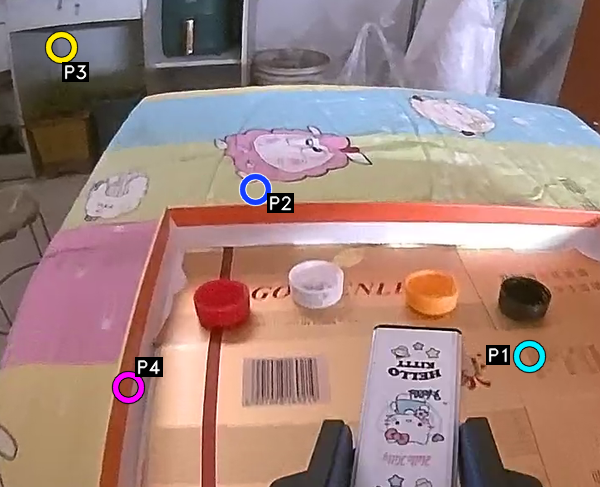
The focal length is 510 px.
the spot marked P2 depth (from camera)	38.7 centimeters.
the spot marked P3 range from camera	172.1 centimeters.
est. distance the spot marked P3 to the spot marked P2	177.6 centimeters.
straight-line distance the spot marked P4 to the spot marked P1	20.0 centimeters.
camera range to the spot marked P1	24.1 centimeters.
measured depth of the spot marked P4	21.3 centimeters.
